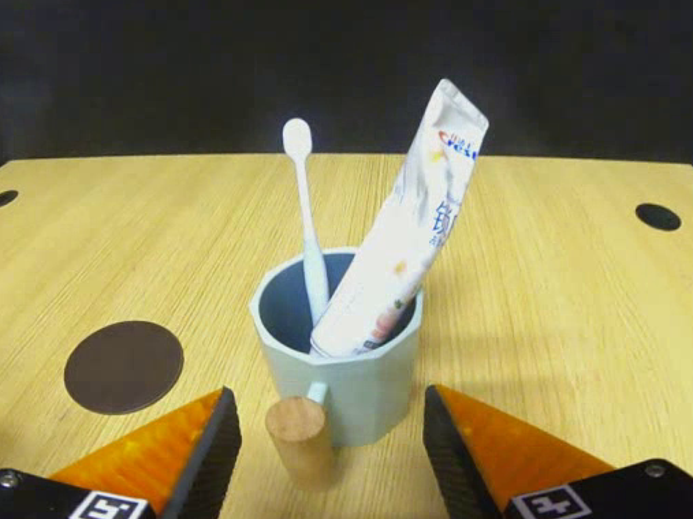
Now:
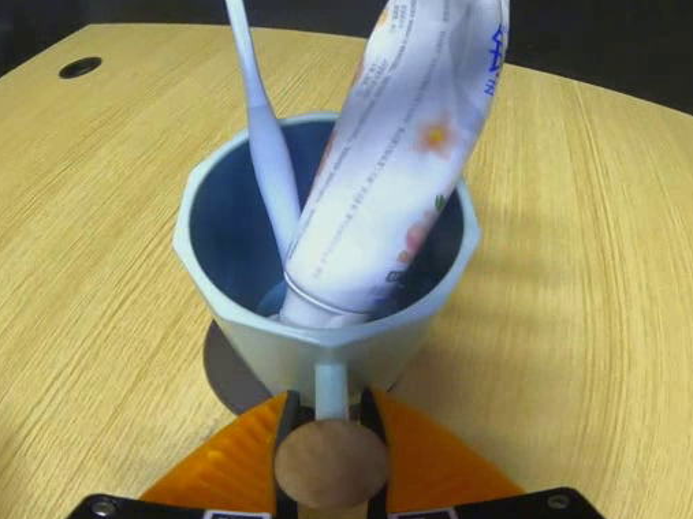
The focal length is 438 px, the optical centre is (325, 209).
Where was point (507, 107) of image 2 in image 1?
hidden
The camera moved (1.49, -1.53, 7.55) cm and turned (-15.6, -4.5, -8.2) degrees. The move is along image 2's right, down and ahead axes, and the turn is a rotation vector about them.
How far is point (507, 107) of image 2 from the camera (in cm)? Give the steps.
In image 1: hidden, so can't triangulate
Depth by eye ≈ 31.0 cm
